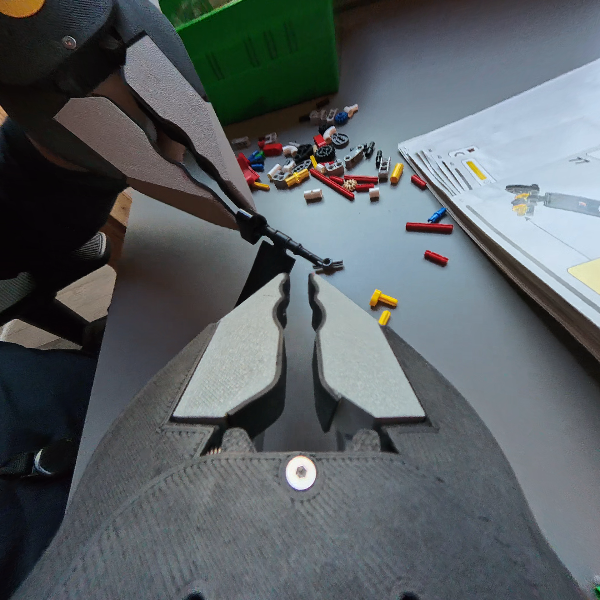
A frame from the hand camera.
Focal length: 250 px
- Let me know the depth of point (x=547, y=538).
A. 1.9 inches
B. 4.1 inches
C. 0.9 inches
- B. 4.1 inches
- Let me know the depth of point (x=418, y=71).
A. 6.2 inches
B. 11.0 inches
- B. 11.0 inches
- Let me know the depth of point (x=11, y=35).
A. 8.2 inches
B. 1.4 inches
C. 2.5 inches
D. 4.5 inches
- D. 4.5 inches
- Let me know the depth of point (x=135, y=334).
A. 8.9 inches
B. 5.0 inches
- A. 8.9 inches
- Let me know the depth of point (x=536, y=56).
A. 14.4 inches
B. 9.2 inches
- B. 9.2 inches
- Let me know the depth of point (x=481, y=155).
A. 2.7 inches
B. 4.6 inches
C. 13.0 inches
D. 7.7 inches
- D. 7.7 inches
